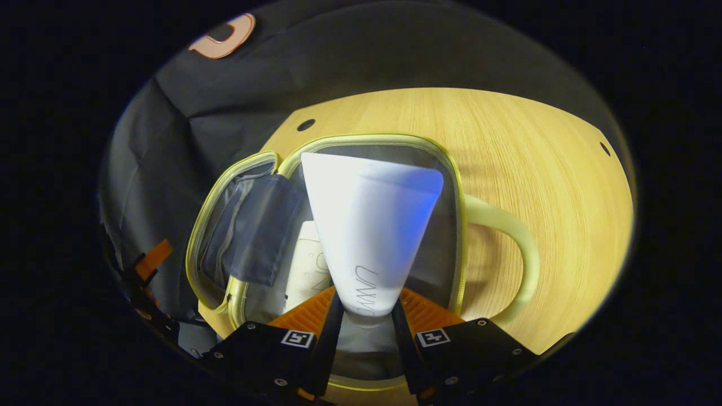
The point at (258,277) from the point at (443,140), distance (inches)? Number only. 13
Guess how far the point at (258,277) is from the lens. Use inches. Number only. 6
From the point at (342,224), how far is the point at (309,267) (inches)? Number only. 4
